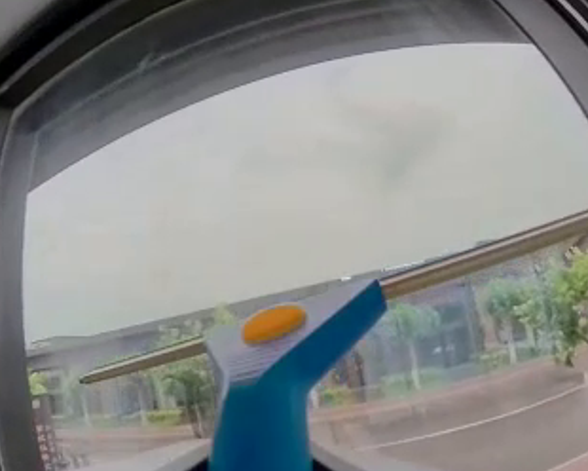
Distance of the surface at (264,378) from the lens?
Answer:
Depth: 8.0 cm.
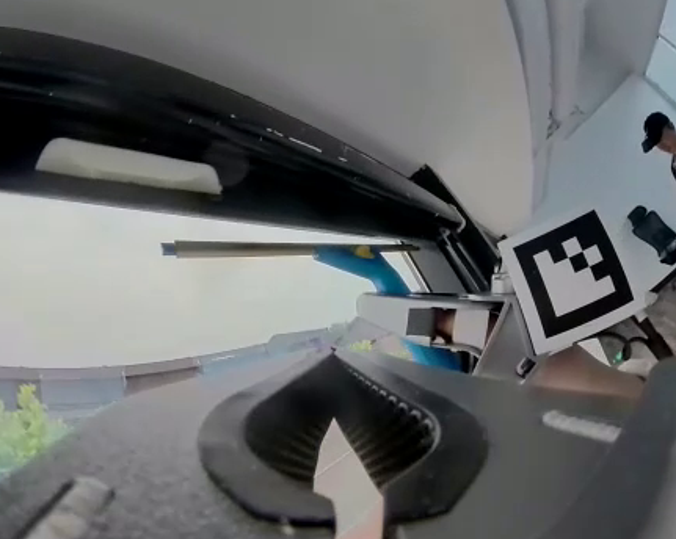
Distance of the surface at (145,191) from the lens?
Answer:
Depth: 7.5 cm.
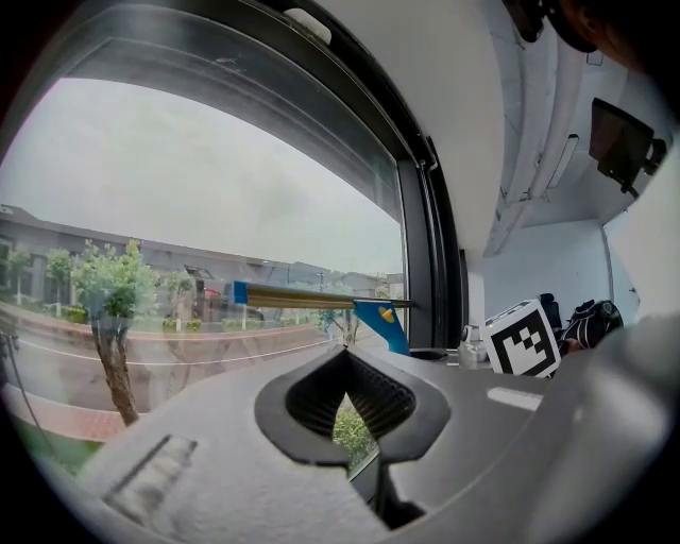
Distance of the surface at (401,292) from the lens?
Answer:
Depth: 36.5 cm.
